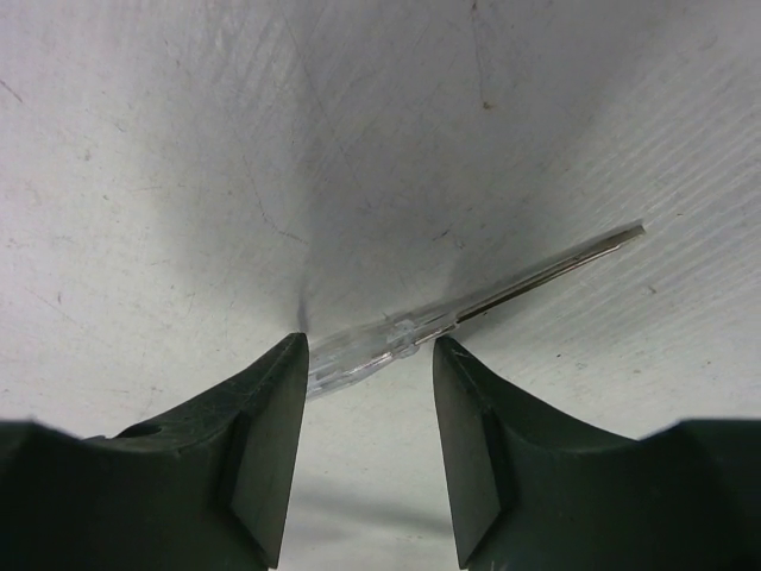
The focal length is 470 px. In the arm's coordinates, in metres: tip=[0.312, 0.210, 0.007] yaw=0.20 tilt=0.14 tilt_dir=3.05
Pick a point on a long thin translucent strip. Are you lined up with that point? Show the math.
Long thin translucent strip: at (476, 303)
Spot straight below the gripper: (369, 339)
Offset right in the image ≈ 0.030 m
Offset up in the image ≈ 0.022 m
Image right, in the arm's axes = (cos(yaw), sin(yaw)) = (cos(0.20), sin(0.20)) = (0.980, 0.199)
Image up, in the arm's axes = (-sin(yaw), cos(yaw)) = (-0.199, 0.980)
Move = offset right · image right + offset up · image up = 0.030 · (0.980, 0.199) + 0.022 · (-0.199, 0.980) = (0.025, 0.028) m
Goal = tip + move = (0.312, 0.210) + (0.025, 0.028) = (0.337, 0.238) m
Distance to move = √(0.025² + 0.028²) = 0.038 m
Lined up (within 0.02 m)? 0.038 ≥ 0.02, so no
